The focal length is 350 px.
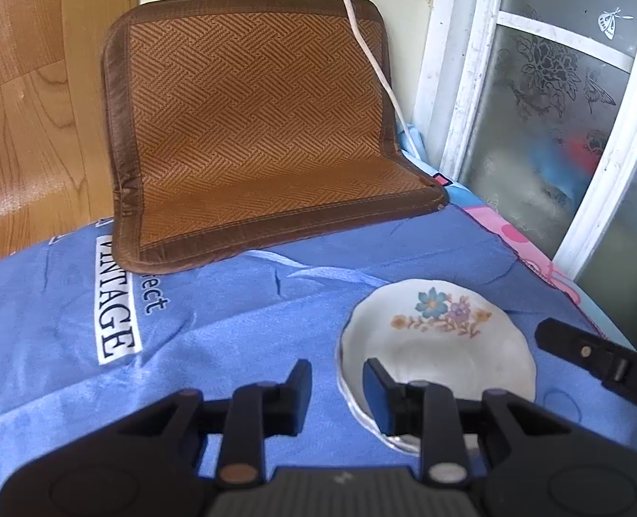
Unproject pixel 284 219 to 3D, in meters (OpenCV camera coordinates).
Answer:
(-0.032, -0.036, 0.324)

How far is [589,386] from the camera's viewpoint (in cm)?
19.6

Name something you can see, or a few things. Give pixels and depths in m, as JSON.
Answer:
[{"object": "woven mat", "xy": [249, 131], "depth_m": 0.400}, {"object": "blue cloth", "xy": [216, 316], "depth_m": 0.234}, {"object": "floral plate", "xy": [439, 339], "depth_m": 0.209}]

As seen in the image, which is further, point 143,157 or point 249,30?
point 143,157

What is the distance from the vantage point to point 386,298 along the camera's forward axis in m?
0.214

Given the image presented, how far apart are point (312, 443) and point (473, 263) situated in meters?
0.210

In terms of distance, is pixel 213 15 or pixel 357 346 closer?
pixel 357 346

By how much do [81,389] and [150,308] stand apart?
81 millimetres

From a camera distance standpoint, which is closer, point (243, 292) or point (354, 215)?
point (243, 292)

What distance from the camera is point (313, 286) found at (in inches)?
9.97

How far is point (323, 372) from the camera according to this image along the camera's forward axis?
0.203m

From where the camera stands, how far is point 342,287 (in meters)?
0.254

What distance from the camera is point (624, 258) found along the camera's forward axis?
0.303m

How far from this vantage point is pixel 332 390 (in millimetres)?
195

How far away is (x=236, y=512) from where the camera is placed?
4.6cm

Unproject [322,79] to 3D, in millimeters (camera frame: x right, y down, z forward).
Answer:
(2, -221, 397)

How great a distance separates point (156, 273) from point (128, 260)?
0.036 m

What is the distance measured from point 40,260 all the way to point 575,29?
0.671 m
